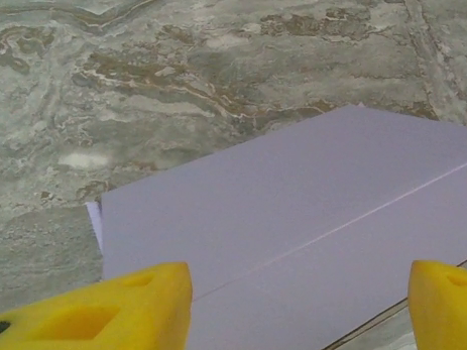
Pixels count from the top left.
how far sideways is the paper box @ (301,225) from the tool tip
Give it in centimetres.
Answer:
0.1 cm right
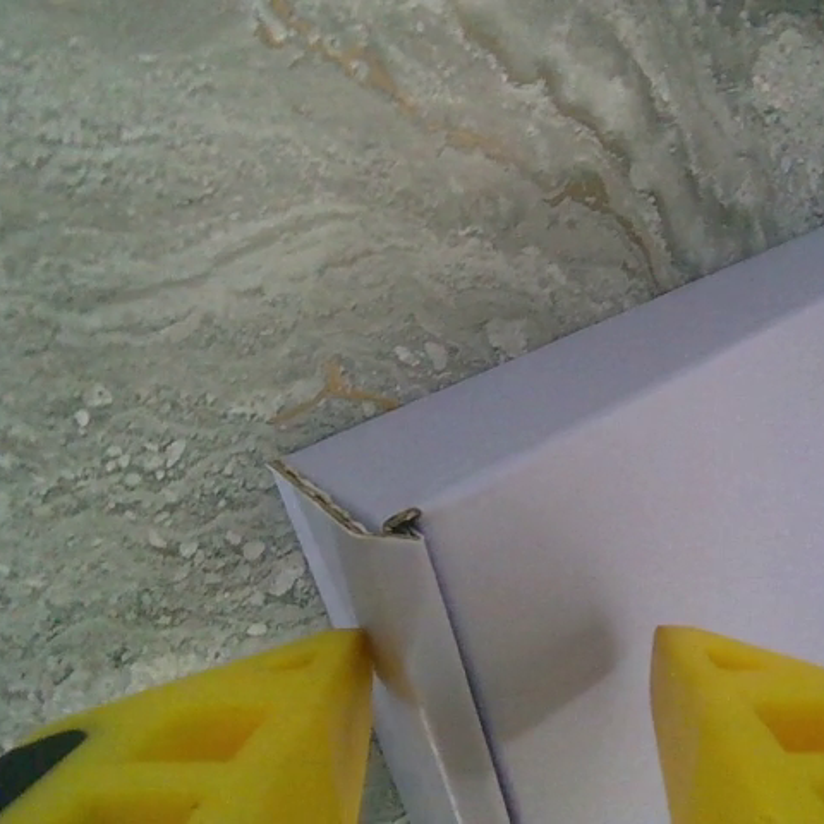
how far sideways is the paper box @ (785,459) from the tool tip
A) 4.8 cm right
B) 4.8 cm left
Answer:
A)
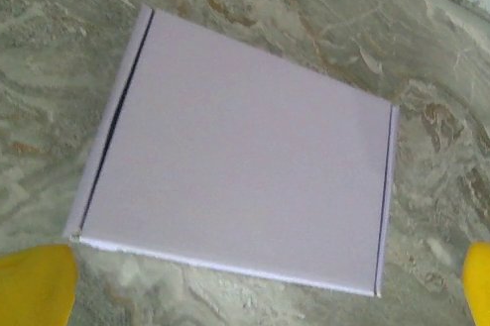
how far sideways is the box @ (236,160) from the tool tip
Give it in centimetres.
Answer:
1.9 cm left
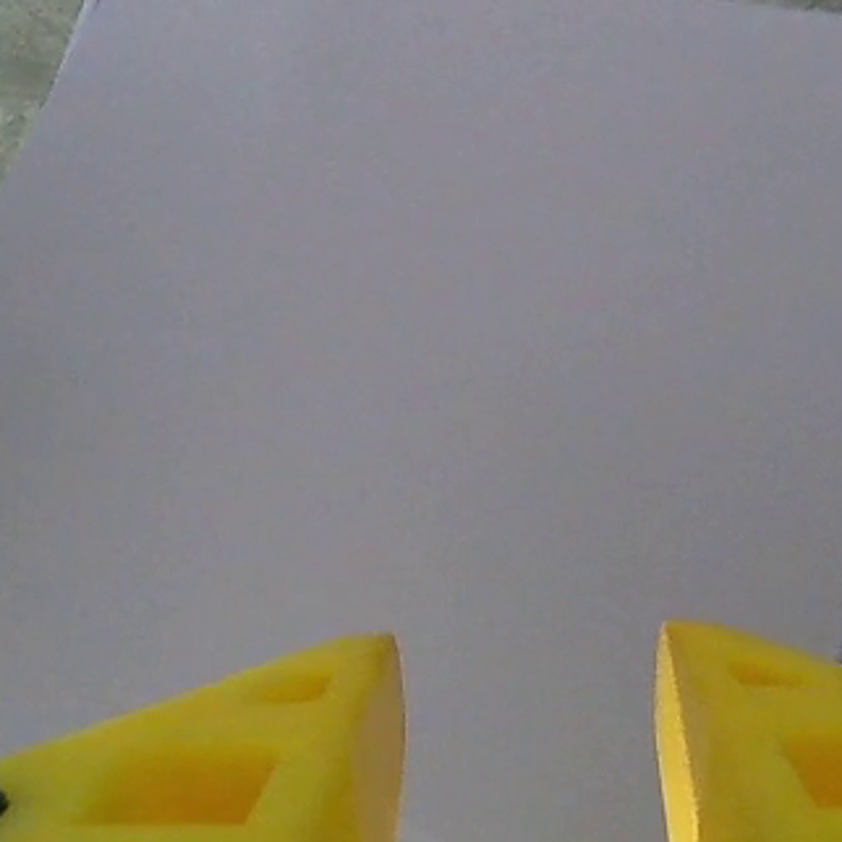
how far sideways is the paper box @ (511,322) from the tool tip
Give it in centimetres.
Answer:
0.2 cm left
